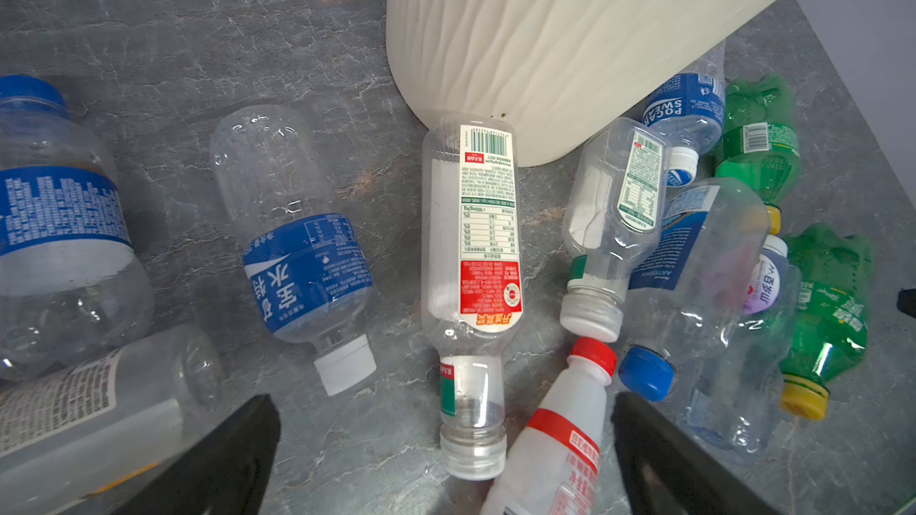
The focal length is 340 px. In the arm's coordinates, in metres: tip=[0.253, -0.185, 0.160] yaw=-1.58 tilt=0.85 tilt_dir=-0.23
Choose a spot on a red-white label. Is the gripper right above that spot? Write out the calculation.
Red-white label: pixel (547, 421)
Spot straight below the gripper: (379, 384)
Offset right in the image ≈ 0.107 m
Offset up in the image ≈ -0.021 m
Image right, in the arm's axes = (cos(yaw), sin(yaw)) = (cos(-1.58), sin(-1.58)) = (-0.009, -1.000)
Image up, in the arm's axes = (-sin(yaw), cos(yaw)) = (1.000, -0.009)
Move = offset right × image right + offset up × image up = 0.107 × (-0.009, -1.000) + (-0.021) × (1.000, -0.009) = (-0.022, -0.107) m
Goal = tip + move = (0.253, -0.185) + (-0.022, -0.107) = (0.231, -0.292) m
Length of the move = √((-0.022)² + (-0.107)²) = 0.109 m
Lined up (within 0.02 m)? 0.109 ≥ 0.02, so no
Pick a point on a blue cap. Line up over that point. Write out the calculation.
Blue cap: pixel (645, 372)
Spot straight below the gripper: (379, 384)
Offset right in the image ≈ 0.178 m
Offset up in the image ≈ 0.006 m
Image right, in the arm's axes = (cos(yaw), sin(yaw)) = (cos(-1.58), sin(-1.58)) = (-0.009, -1.000)
Image up, in the arm's axes = (-sin(yaw), cos(yaw)) = (1.000, -0.009)
Move = offset right × image right + offset up × image up = 0.178 × (-0.009, -1.000) + 0.006 × (1.000, -0.009) = (0.004, -0.178) m
Goal = tip + move = (0.253, -0.185) + (0.004, -0.178) = (0.257, -0.363) m
Length of the move = √(0.004² + (-0.178)²) = 0.178 m
Lined up before moving (within 0.02 m)? 0.178 ≥ 0.02, so no
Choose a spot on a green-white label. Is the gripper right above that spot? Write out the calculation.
Green-white label: pixel (641, 177)
Spot straight below the gripper: (379, 384)
Offset right in the image ≈ 0.183 m
Offset up in the image ≈ 0.135 m
Image right, in the arm's axes = (cos(yaw), sin(yaw)) = (cos(-1.58), sin(-1.58)) = (-0.009, -1.000)
Image up, in the arm's axes = (-sin(yaw), cos(yaw)) = (1.000, -0.009)
Move = offset right × image right + offset up × image up = 0.183 × (-0.009, -1.000) + 0.135 × (1.000, -0.009) = (0.133, -0.184) m
Goal = tip + move = (0.253, -0.185) + (0.133, -0.184) = (0.386, -0.369) m
Length of the move = √(0.133² + (-0.184)²) = 0.227 m
Lined up (within 0.02 m)? 0.227 ≥ 0.02, so no
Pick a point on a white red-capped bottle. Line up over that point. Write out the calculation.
White red-capped bottle: pixel (540, 495)
Spot straight below the gripper: (379, 384)
Offset right in the image ≈ 0.091 m
Offset up in the image ≈ -0.054 m
Image right, in the arm's axes = (cos(yaw), sin(yaw)) = (cos(-1.58), sin(-1.58)) = (-0.009, -1.000)
Image up, in the arm's axes = (-sin(yaw), cos(yaw)) = (1.000, -0.009)
Move = offset right × image right + offset up × image up = 0.091 × (-0.009, -1.000) + (-0.054) × (1.000, -0.009) = (-0.055, -0.091) m
Goal = tip + move = (0.253, -0.185) + (-0.055, -0.091) = (0.198, -0.276) m
Length of the move = √((-0.055)² + (-0.091)²) = 0.106 m
Lined up before moving (within 0.02 m)? 0.106 ≥ 0.02, so no
